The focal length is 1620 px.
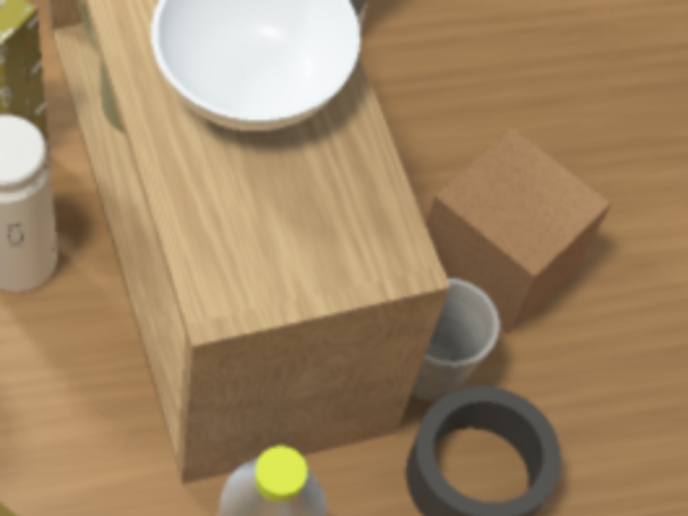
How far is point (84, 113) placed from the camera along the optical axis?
1282 mm

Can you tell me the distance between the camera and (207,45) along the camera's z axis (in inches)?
41.86

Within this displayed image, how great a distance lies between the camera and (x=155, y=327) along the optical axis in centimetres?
119.5

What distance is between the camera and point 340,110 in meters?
1.06

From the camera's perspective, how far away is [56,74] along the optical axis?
1.31m

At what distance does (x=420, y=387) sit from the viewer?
118.5 cm

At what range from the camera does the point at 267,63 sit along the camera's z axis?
3.491 ft

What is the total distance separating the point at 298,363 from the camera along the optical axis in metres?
1.03
